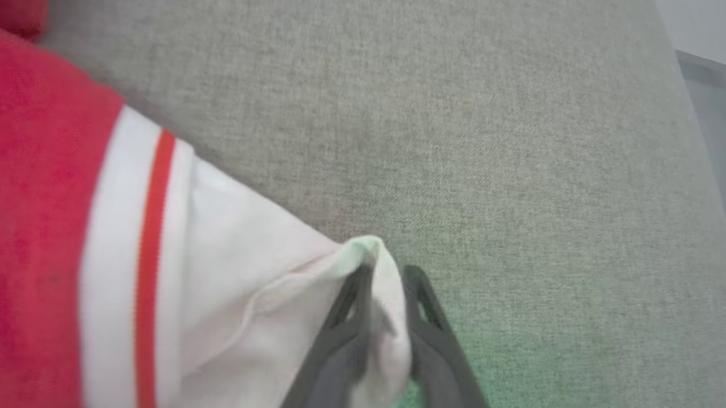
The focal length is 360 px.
[request] distance camera the spot at pixel column 454, row 1
Report lengths in meters. Tell me briefly.
[reply] It's about 0.165 m away.
[request] Say the depth of the spot at pixel column 201, row 336. Report lengths in meters. Tell me briefly.
[reply] 0.090 m, roughly.
[request] Distance of the spot at pixel column 323, row 198 from the lens in meters? Tell me briefly.
[reply] Roughly 0.119 m from the viewpoint.
[request] What distance is there between the spot at pixel column 201, row 336 and the spot at pixel column 568, row 65 in meters? Tell me briefly.
[reply] Best guess: 0.188 m.
